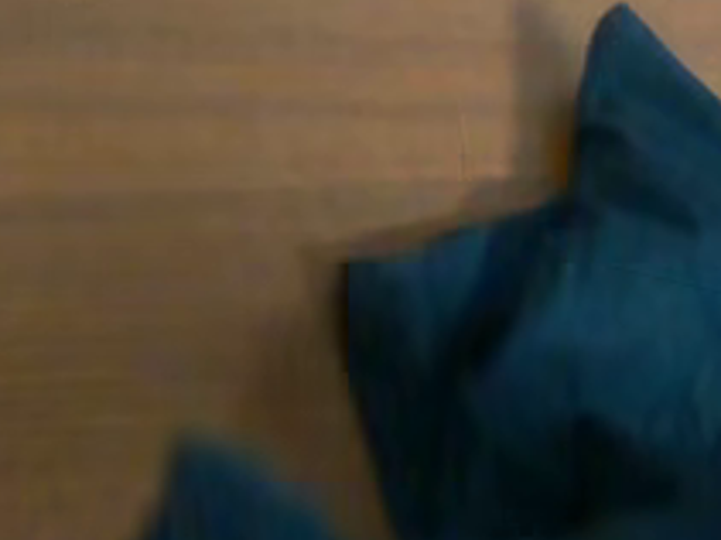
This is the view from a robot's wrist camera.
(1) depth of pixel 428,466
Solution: 43.7 cm.
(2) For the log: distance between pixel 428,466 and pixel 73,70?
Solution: 23.1 cm.
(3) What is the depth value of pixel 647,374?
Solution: 45.6 cm.
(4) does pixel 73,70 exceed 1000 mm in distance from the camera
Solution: No.
